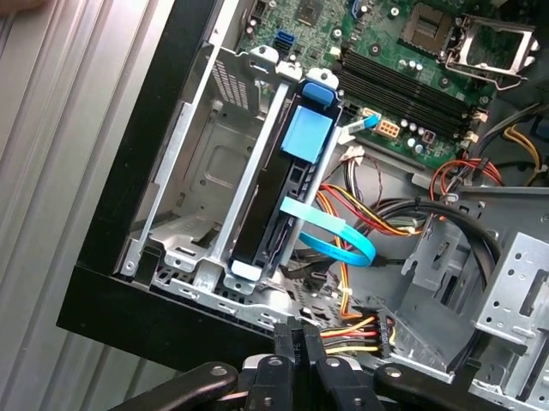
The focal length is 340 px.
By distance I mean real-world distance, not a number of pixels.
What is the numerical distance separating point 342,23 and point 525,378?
0.311 m

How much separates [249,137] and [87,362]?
11.40 inches

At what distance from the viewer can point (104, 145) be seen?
335 mm

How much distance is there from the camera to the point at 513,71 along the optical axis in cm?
30.2

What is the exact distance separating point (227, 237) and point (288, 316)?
5.6 cm

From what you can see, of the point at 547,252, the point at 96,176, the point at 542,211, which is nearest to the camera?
the point at 547,252

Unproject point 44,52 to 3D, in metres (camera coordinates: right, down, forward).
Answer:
(-0.223, -0.153, 0.325)

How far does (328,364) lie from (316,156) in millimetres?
111

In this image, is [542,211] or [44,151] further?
[44,151]

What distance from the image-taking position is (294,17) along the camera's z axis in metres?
0.313

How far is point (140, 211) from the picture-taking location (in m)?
0.172

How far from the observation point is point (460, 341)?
244mm

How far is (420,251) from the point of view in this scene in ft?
0.965

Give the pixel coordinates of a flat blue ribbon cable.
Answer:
(353, 238)

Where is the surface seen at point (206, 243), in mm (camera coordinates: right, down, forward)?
(-49, 24, 244)

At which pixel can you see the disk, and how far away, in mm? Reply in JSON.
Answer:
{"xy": [272, 201], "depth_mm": 192}

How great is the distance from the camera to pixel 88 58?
327 mm

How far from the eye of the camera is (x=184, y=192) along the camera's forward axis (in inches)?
13.23

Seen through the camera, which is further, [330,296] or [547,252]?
[330,296]
